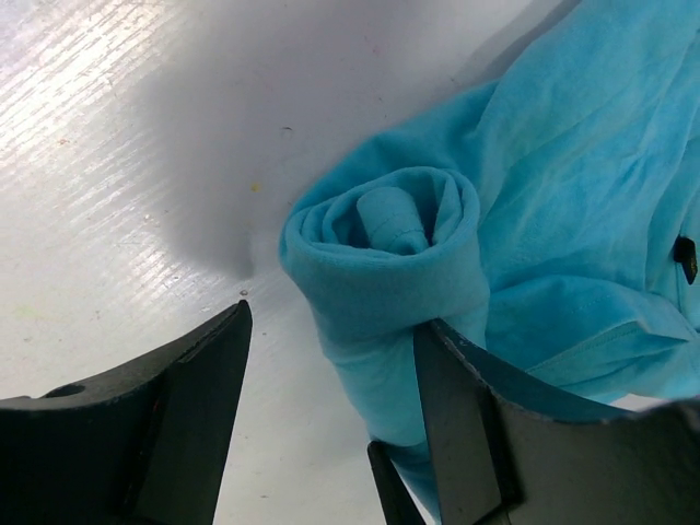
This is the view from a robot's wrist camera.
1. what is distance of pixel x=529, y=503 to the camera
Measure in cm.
Pixel x=529, y=503 sits about 6.1 centimeters away.
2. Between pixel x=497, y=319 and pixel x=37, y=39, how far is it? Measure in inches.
Roughly 7.3 inches.
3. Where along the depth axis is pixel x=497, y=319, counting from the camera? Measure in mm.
190 millimeters, roughly.
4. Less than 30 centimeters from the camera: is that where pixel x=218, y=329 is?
yes
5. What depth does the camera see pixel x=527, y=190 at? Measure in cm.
I'd estimate 15.5 centimeters.
